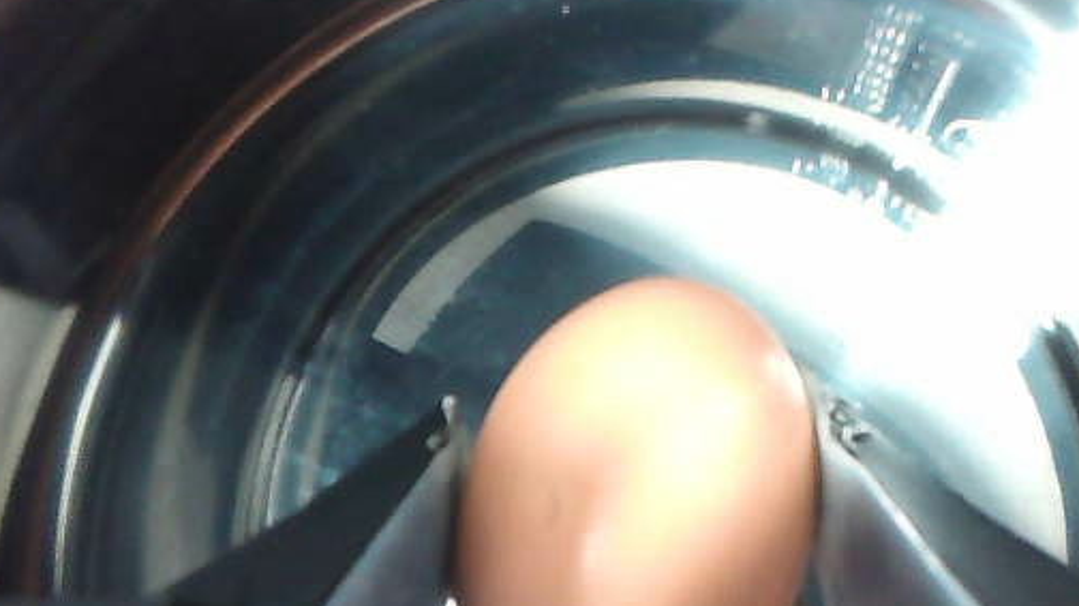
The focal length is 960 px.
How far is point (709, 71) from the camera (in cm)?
15.5
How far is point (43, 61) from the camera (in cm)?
10.9
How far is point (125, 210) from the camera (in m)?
0.129
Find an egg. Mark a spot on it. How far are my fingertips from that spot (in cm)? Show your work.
Where the fingertips would meet: pixel (637, 425), depth: about 13.4 cm
Egg: pixel (641, 497), depth: about 9.8 cm
Forward = object depth - fingertip depth = 9.8 - 13.4 = -3.6 cm
Right of the fingertips: about 0.0 cm
Down from the fingertips: about 0.0 cm
Total distance = sqrt(forward^2 + right^2 + down^2) = sqrt((-3.6)^2 + 0.0^2 + 0.0^2) = 3.6 cm
